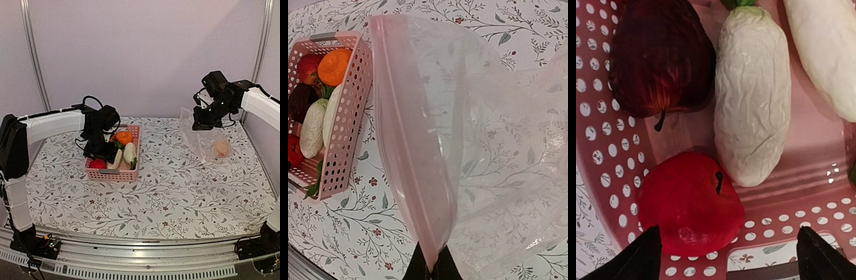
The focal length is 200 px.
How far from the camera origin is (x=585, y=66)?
0.101 m

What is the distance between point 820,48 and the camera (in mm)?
99

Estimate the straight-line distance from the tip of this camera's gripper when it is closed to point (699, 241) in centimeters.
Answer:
2.1

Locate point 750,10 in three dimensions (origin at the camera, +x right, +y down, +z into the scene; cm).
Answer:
(2.1, -8.4, 10.8)

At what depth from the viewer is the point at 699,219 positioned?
0.340ft

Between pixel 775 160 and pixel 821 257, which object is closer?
pixel 821 257

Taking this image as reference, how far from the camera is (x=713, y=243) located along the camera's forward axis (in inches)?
4.30

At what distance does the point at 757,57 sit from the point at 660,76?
54 millimetres

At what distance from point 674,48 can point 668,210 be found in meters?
0.088

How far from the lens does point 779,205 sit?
166 millimetres

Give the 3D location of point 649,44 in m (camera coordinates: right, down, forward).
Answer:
(-0.036, -0.050, 0.094)

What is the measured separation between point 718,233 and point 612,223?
66 mm

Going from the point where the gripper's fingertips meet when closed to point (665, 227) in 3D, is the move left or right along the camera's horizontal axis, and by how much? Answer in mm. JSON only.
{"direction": "left", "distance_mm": 36}

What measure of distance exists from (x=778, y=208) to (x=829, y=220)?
4.7 cm

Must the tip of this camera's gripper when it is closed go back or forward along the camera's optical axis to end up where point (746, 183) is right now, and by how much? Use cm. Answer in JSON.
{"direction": "forward", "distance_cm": 3.9}

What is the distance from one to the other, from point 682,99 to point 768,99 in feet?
0.159

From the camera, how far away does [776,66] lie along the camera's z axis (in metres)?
0.104

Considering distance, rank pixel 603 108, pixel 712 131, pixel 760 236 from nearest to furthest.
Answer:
1. pixel 603 108
2. pixel 760 236
3. pixel 712 131

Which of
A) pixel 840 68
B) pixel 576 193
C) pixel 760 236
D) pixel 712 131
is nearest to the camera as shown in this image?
pixel 840 68

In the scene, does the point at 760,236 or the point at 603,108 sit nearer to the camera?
the point at 603,108

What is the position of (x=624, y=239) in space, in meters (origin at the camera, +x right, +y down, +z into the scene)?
(-0.061, 0.065, 0.110)

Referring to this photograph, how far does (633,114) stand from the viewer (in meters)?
0.119

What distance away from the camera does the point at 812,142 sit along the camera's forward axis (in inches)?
6.21

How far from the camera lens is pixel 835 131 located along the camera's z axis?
0.153 m

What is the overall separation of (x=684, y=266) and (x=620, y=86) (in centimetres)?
12.7

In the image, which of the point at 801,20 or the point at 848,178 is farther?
the point at 848,178

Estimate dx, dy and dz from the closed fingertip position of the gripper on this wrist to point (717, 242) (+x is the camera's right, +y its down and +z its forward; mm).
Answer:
(-6, 12, 16)
